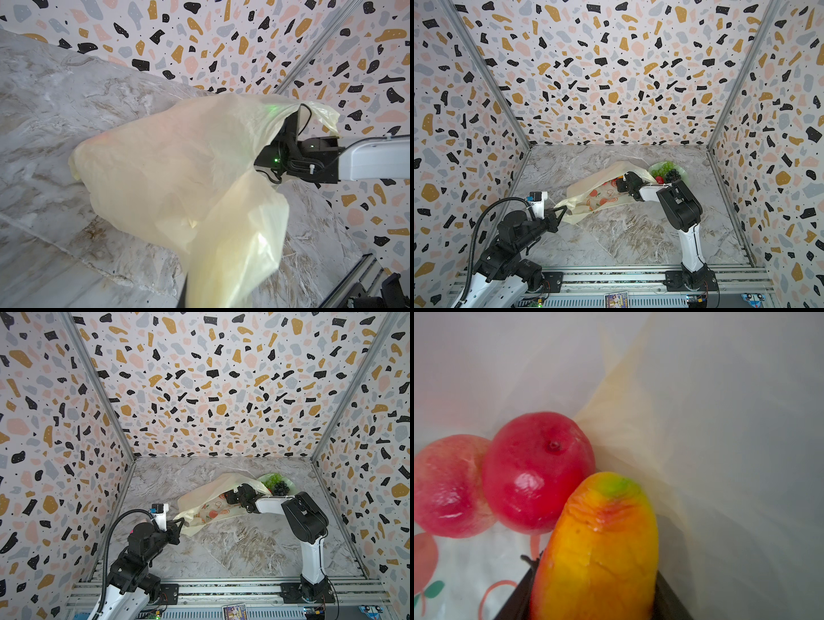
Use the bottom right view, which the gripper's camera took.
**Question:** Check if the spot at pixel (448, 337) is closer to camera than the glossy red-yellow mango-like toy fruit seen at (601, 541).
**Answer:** no

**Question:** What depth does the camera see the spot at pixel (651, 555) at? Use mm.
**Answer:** approx. 72 millimeters

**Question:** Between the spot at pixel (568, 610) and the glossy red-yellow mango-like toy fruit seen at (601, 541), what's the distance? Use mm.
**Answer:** approx. 20 millimeters

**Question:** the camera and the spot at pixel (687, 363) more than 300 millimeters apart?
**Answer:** no

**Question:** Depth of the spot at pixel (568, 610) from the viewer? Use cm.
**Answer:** approx. 6 centimeters

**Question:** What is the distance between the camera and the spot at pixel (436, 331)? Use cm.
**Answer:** approx. 23 centimeters

